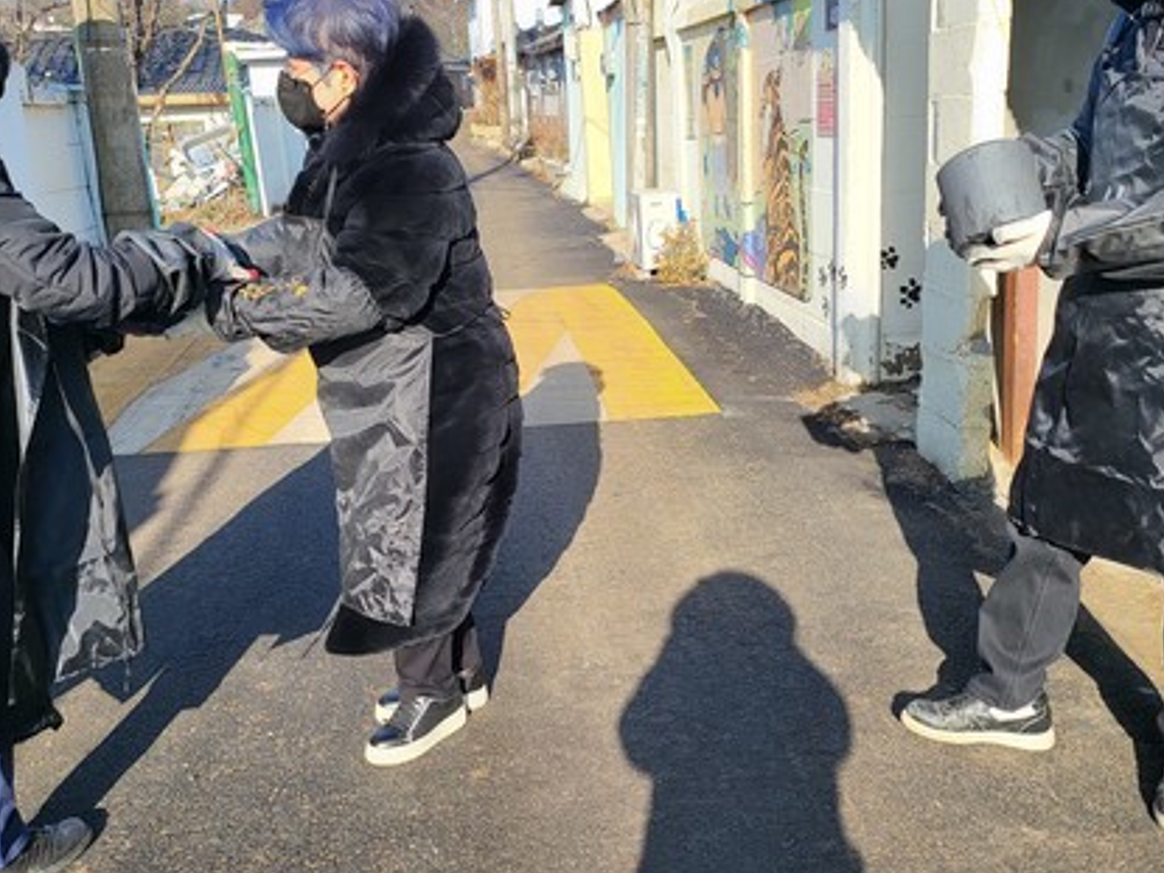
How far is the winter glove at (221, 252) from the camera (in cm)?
222.0
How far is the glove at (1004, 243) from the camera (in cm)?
195.0
